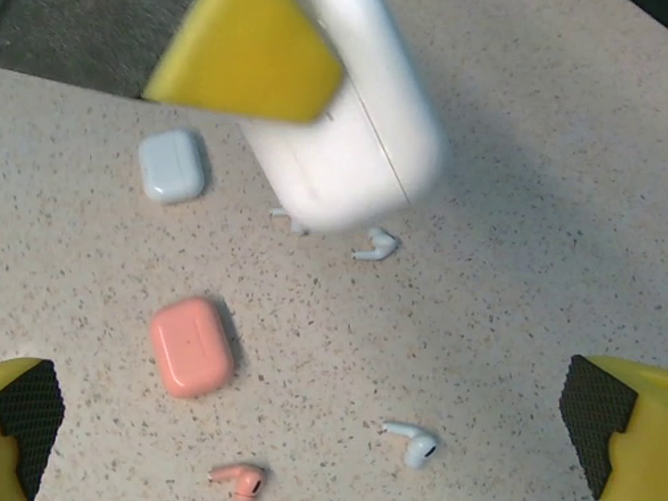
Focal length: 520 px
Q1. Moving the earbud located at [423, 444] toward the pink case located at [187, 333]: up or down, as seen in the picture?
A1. up

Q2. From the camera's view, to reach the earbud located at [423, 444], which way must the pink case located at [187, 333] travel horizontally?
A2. right

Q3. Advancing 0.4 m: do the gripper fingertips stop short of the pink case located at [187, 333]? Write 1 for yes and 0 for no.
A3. 0

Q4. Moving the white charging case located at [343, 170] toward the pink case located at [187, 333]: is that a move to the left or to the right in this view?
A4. left

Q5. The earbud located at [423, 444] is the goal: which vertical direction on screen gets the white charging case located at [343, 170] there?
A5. down

